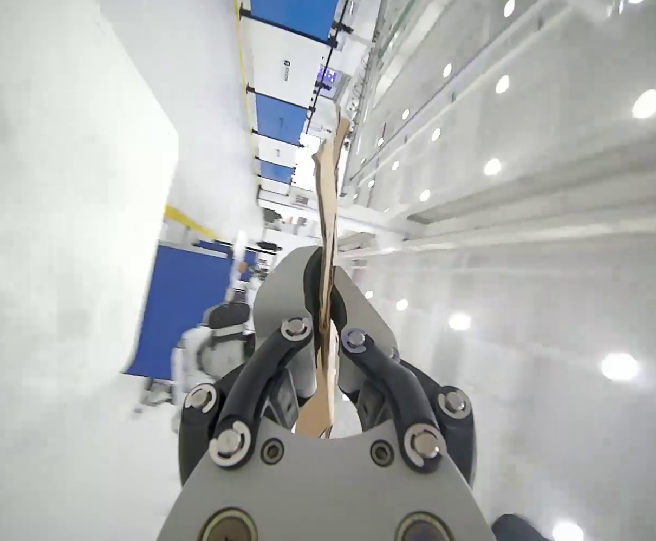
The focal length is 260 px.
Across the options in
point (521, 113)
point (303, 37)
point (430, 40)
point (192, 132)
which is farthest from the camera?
point (430, 40)

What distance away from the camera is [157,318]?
1.096 metres

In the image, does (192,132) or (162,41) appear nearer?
(162,41)

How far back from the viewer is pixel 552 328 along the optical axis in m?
3.602

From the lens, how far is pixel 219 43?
2.399 m

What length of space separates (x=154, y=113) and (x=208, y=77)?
8.409ft

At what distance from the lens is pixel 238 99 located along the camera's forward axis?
3.431 metres

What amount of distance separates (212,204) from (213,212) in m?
0.147

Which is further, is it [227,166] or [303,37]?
[227,166]

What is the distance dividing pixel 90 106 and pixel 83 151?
6.2 cm

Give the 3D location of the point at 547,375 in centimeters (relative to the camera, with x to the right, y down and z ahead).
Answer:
(312.0, 148.4, 352.8)

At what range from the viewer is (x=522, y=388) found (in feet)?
12.540

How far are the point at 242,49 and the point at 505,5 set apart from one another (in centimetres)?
404.6

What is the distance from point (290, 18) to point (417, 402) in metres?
3.838

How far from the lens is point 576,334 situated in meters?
3.281

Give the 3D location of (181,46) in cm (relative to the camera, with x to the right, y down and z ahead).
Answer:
(-108.3, -165.7, 180.1)

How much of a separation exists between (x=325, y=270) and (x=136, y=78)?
542 millimetres

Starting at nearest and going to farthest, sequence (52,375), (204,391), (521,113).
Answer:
1. (204,391)
2. (52,375)
3. (521,113)

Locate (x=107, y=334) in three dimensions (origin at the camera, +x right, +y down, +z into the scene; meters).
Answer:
(-0.437, 0.126, 0.489)

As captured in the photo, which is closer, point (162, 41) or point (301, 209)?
point (162, 41)

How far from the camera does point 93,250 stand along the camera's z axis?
1.328ft

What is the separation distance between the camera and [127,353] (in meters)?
0.579

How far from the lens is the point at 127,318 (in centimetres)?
55.6
